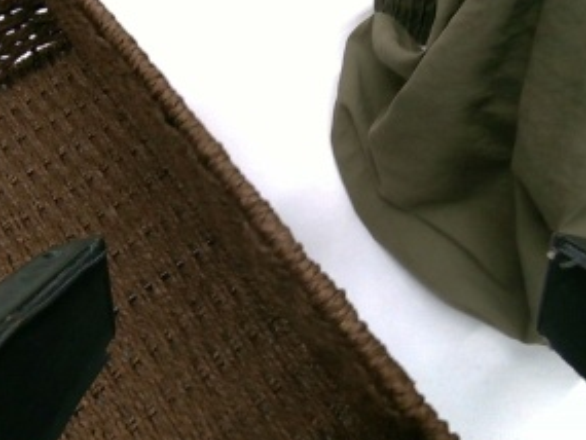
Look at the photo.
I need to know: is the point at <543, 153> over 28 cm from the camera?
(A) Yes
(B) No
B
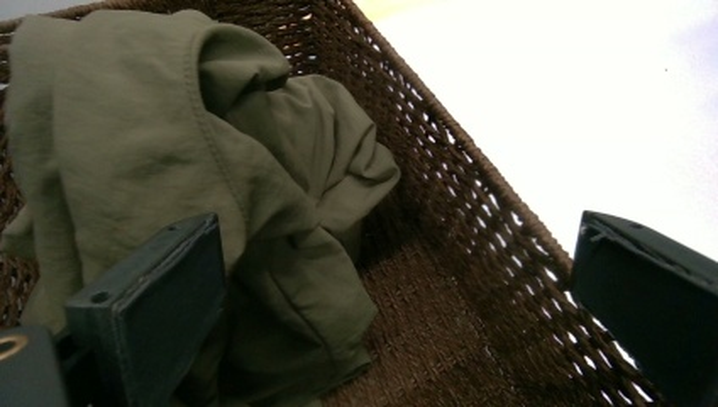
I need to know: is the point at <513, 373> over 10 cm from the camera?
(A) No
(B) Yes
B
